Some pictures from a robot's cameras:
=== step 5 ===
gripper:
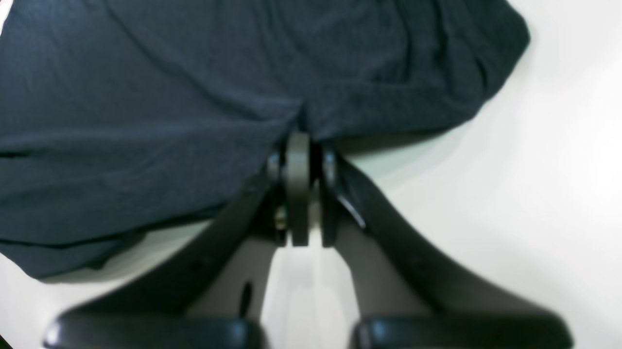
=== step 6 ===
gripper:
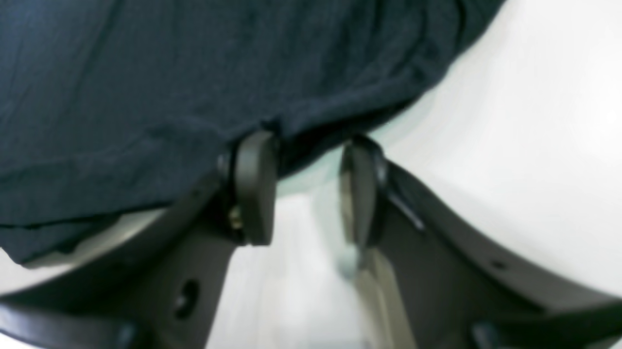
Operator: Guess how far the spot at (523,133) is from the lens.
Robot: 109 mm
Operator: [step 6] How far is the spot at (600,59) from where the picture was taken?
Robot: 103 mm
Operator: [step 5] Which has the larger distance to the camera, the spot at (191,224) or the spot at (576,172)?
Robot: The spot at (191,224)
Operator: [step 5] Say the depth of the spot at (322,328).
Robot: 142 mm
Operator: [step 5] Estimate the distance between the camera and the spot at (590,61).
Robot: 123 mm
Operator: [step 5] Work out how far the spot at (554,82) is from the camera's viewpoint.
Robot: 126 mm
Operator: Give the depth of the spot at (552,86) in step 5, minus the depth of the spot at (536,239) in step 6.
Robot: 24 mm
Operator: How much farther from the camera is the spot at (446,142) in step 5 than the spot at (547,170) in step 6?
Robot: 34 mm
